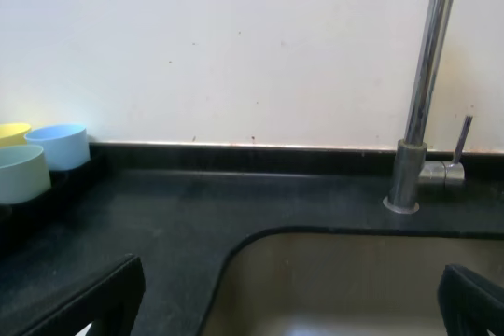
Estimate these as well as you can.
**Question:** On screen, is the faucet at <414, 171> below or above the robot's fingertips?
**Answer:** Above.

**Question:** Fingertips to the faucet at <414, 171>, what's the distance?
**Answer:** About 32.8cm.

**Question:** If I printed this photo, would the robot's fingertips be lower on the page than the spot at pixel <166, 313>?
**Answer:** No.

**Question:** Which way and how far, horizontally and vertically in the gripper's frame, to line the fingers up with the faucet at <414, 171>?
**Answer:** Right 14.8cm / down 11.0cm.

